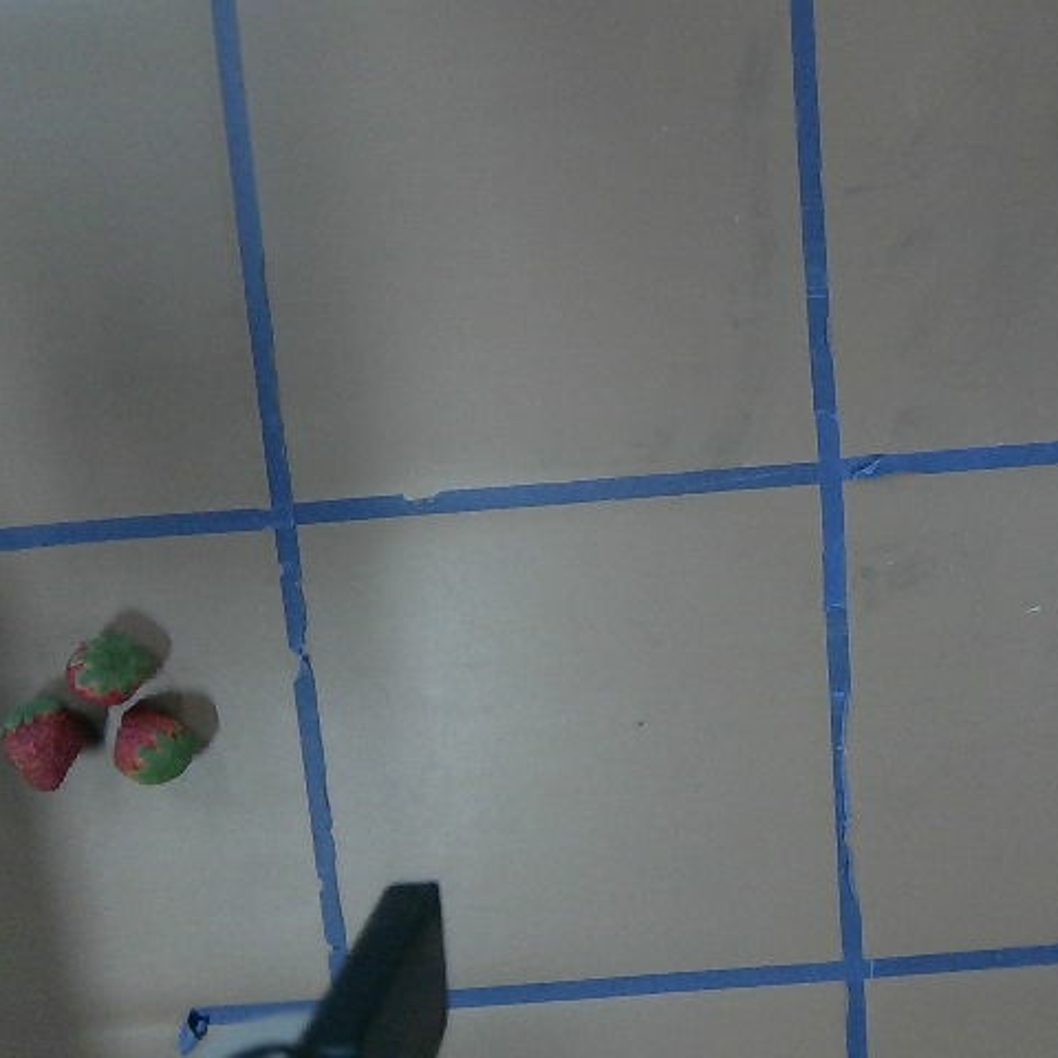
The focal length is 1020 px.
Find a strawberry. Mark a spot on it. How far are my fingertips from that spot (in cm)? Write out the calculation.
Where the fingertips would meet: pixel (748, 900), depth ~ 16.0 cm
Strawberry: pixel (42, 732), depth ~ 44.4 cm
Ahead = object depth - fingertip depth = 44.4 - 16.0 = 28.4 cm
Right of the fingertips ~ -28.5 cm
Down from the fingertips ~ 3.0 cm
Straight-line distance = sqrt(ahead**2 + right**2 + down**2) = sqrt(28.4**2 + (-28.5)**2 + 3.0**2) = 40.3 cm
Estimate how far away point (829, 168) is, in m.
0.438
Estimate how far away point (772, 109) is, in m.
0.435
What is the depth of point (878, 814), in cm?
47.8
